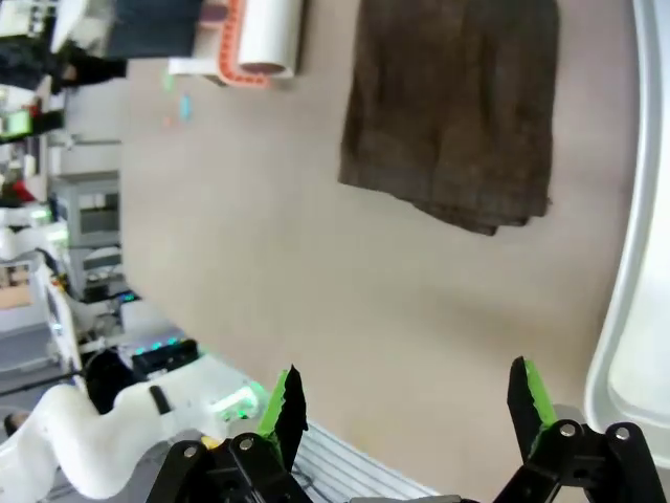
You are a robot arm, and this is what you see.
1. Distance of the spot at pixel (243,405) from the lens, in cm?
The camera is 65.8 cm from the spot at pixel (243,405).
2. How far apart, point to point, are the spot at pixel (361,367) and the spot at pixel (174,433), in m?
It's about 0.448 m.
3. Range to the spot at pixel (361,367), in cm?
Maybe 33.1 cm.
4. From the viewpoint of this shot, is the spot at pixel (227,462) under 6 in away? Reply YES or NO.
YES
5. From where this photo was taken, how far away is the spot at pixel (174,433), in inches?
The camera is 23.2 in from the spot at pixel (174,433).
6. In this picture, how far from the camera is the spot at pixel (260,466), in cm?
The depth is 7.9 cm.
